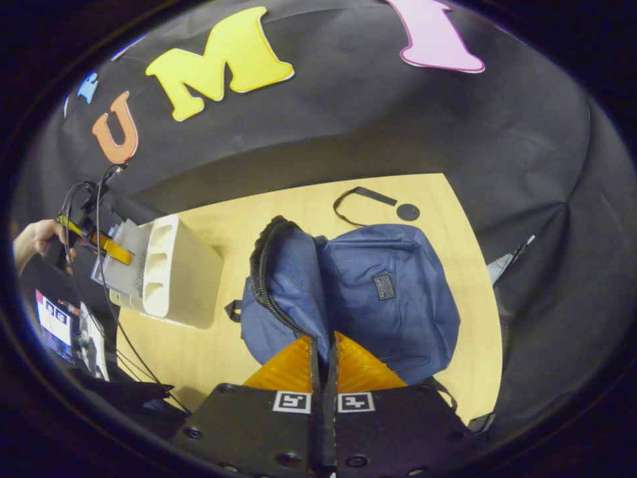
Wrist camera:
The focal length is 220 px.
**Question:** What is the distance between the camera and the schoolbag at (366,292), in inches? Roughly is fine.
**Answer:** 15 inches

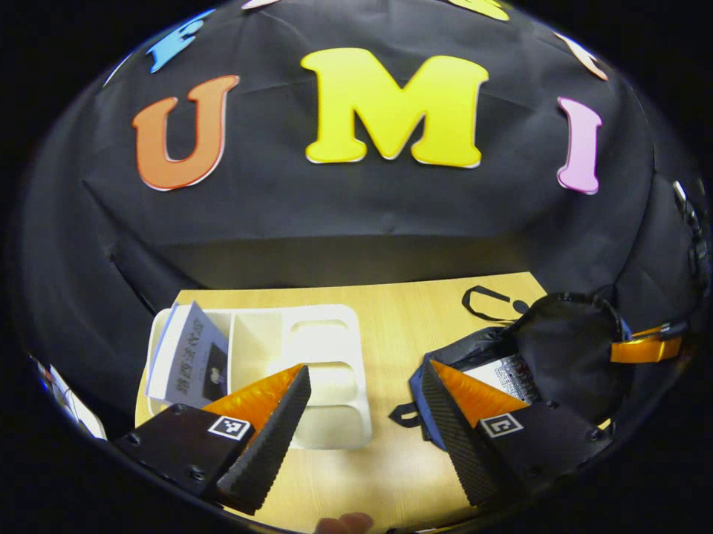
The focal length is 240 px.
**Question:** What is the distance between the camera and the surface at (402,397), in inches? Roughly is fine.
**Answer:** 14 inches

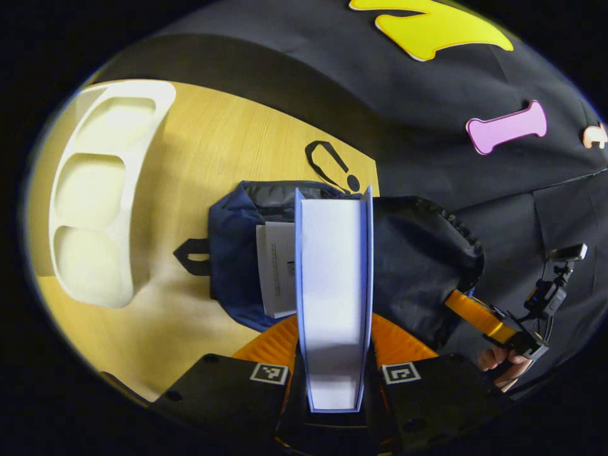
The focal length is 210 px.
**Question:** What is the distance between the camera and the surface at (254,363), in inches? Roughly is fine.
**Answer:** 3 inches

